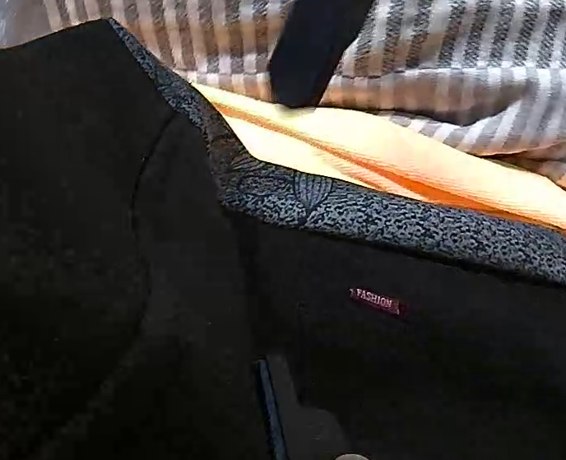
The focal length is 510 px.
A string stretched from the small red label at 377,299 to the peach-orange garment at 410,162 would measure 10.3 centimeters.
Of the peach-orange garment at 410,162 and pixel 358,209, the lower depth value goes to pixel 358,209.
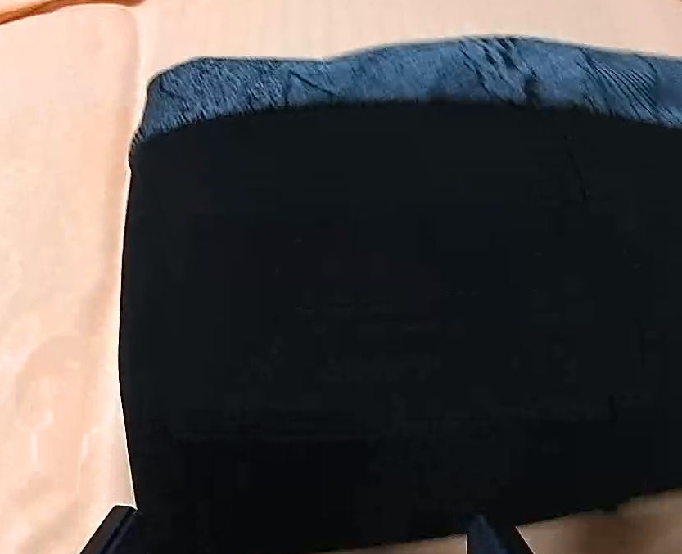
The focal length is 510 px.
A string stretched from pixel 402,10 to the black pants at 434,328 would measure 25.8 centimeters.
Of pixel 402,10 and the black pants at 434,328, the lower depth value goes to the black pants at 434,328.
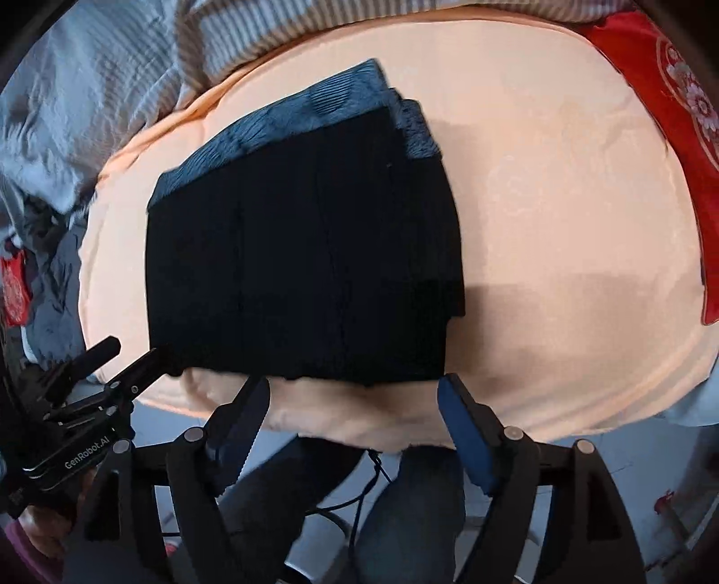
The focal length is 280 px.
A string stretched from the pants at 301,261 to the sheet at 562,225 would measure 19.9 centimeters.
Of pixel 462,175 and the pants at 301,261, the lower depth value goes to the pants at 301,261.
